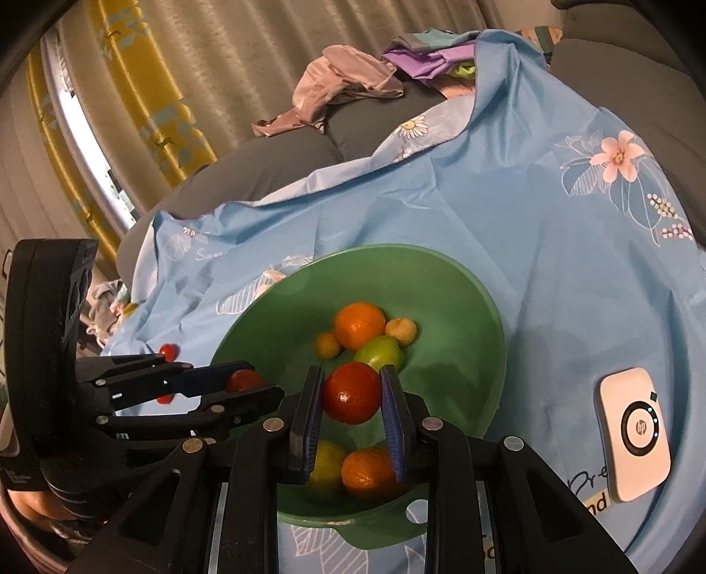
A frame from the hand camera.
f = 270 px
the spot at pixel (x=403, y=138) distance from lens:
45 cm
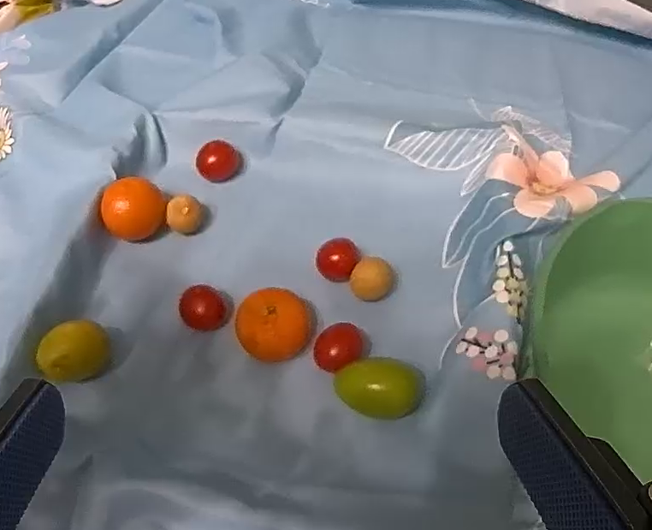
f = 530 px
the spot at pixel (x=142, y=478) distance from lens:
22 cm
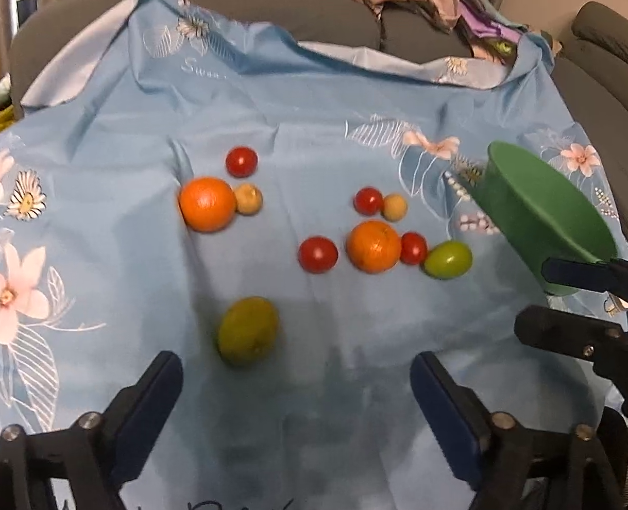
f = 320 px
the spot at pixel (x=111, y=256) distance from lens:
21 cm
